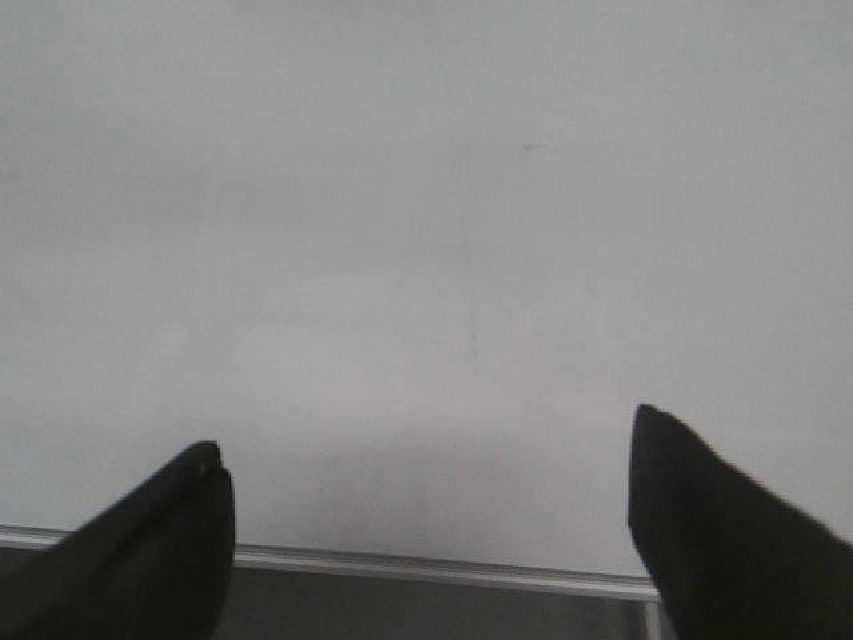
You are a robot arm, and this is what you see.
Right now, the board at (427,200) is 7.2 inches from the gripper tips.
